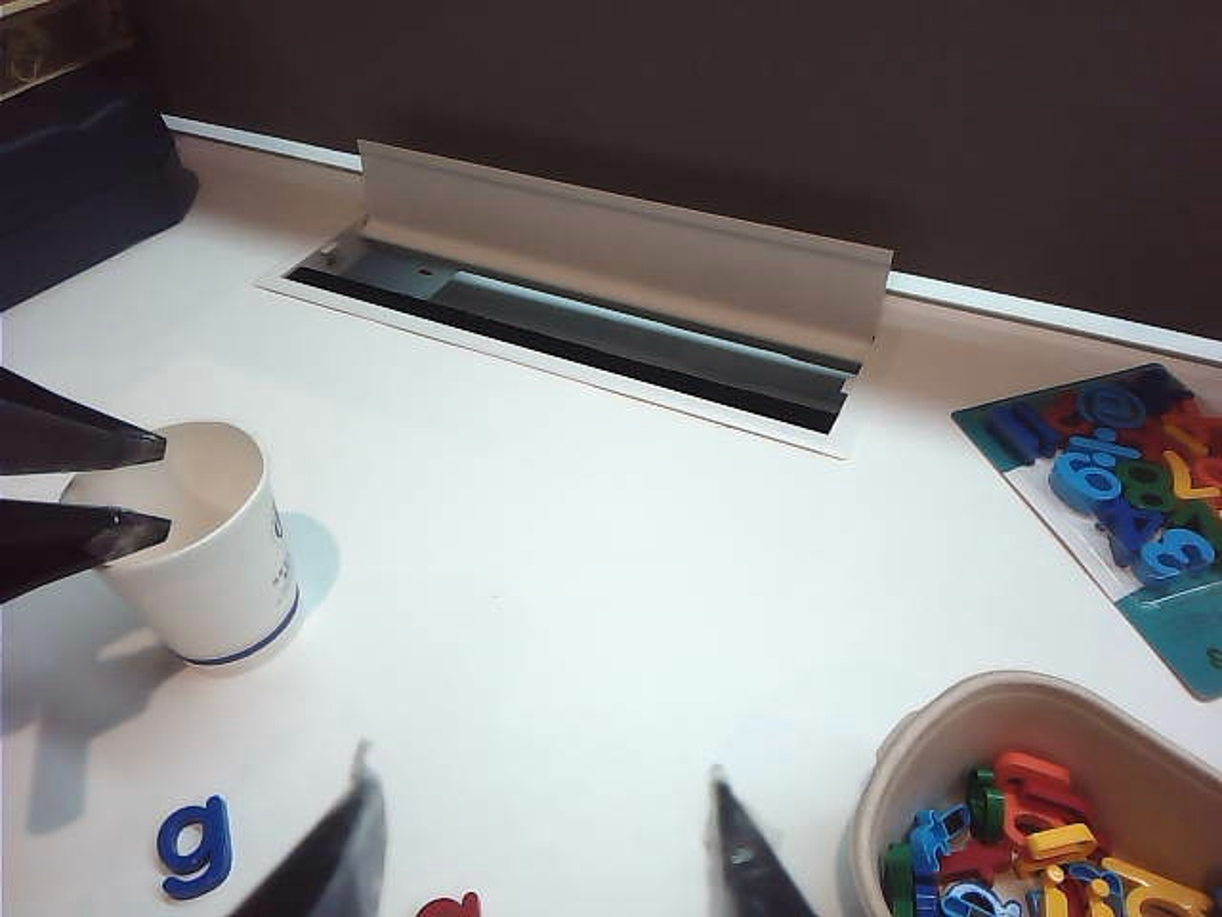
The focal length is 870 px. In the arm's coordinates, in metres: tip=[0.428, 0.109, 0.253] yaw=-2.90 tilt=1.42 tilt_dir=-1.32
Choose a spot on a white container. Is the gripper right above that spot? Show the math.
White container: at (1156, 801)
Going straight down, the gripper lands: below the image
Gap right in the image ~ 0.172 m
Gap up in the image ~ 0.096 m
Image right, in the arm's axes = (cos(yaw), sin(yaw)) = (cos(-2.90), sin(-2.90)) = (-0.971, -0.239)
Image up, in the arm's axes = (-sin(yaw), cos(yaw)) = (0.239, -0.971)
Move = gap right * image right + gap up * image up = 0.172 * (-0.971, -0.239) + 0.096 * (0.239, -0.971) = (-0.144, -0.134) m
Target = tip + move = (0.428, 0.109) + (-0.144, -0.134) = (0.284, -0.025) m
Distance to move = sqrt((-0.144)**2 + (-0.134)**2) = 0.197 m
Lined up (within 0.02 m)? 0.197 >= 0.02, so no
